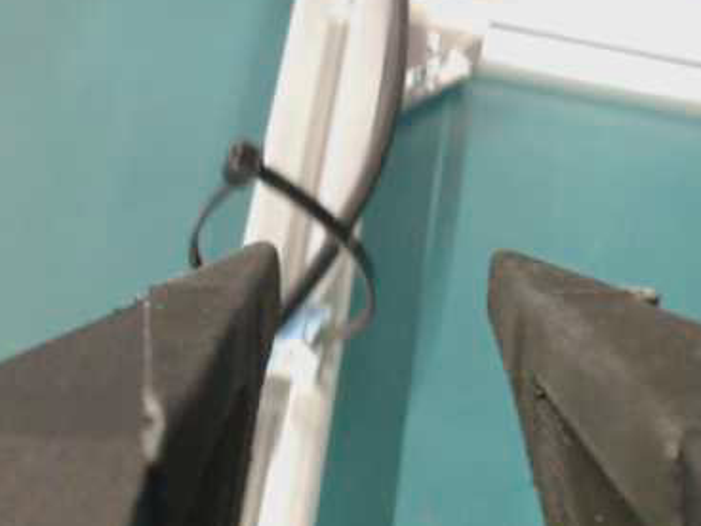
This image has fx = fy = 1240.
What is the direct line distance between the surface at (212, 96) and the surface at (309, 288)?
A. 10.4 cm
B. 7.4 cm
A
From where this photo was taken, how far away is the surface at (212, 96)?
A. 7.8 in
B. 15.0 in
B
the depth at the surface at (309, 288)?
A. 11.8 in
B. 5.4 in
A
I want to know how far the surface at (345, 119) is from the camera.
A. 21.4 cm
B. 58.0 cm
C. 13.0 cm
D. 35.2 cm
D
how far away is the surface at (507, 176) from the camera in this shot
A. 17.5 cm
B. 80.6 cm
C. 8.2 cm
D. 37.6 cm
D
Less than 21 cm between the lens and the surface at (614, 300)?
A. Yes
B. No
A
